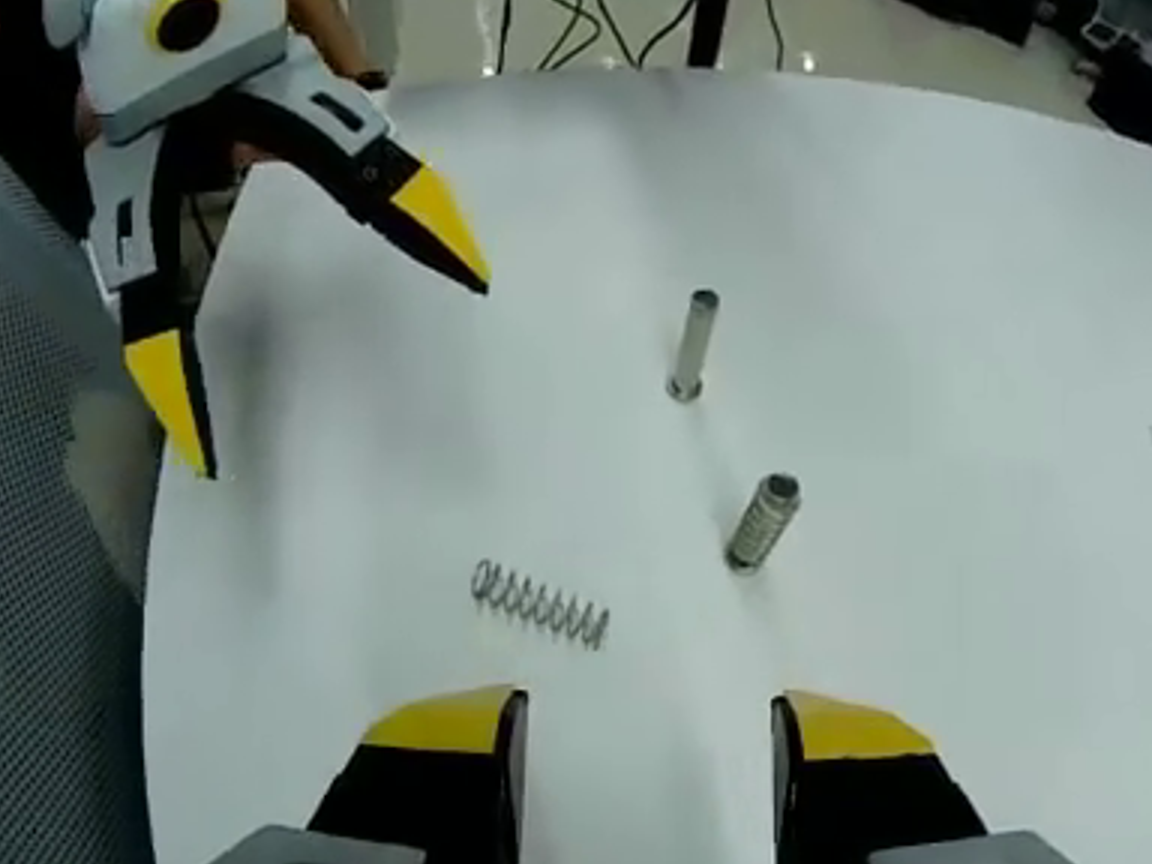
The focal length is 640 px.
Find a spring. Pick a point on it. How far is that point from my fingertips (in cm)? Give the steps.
Where the fingertips would meet: pixel (654, 716), depth ~ 12.5 cm
Spring: pixel (502, 589), depth ~ 23.4 cm
Ahead = object depth - fingertip depth = 23.4 - 12.5 = 10.9 cm
Right of the fingertips ~ -5.5 cm
Down from the fingertips ~ 0.1 cm
Total distance = sqrt(ahead**2 + right**2 + down**2) = sqrt(10.9**2 + (-5.5)**2 + 0.1**2) = 12.2 cm
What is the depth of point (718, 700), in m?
0.22
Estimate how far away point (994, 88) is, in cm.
277.1
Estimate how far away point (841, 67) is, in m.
2.48
